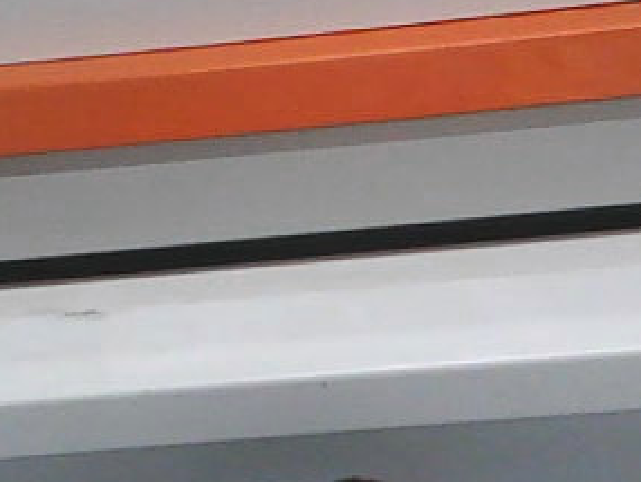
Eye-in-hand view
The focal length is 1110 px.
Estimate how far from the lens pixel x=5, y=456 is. Estimated at 0.295 metres.
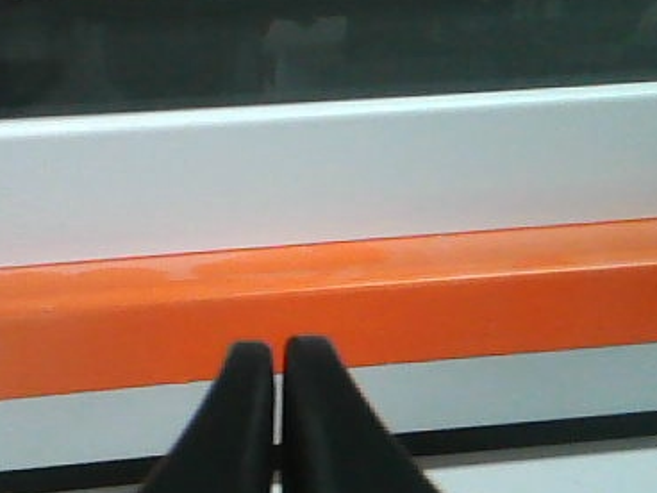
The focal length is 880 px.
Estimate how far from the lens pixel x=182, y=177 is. Estimated at 0.208 metres.
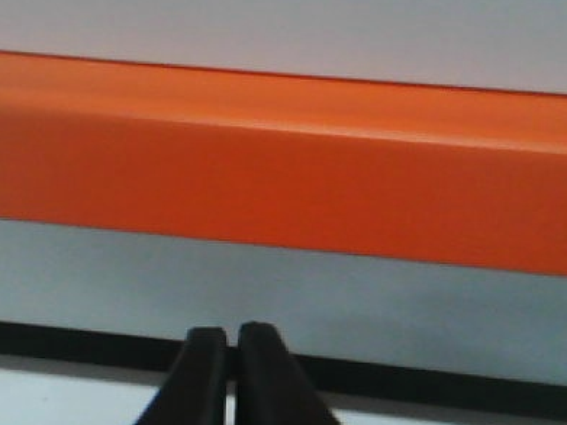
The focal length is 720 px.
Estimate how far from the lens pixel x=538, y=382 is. Estimated at 0.172 metres.
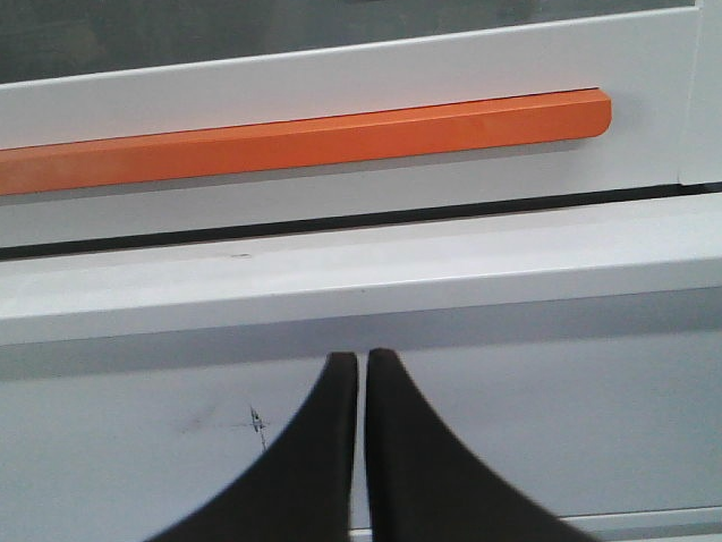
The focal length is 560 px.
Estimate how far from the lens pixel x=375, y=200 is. Estimated at 0.340 metres.
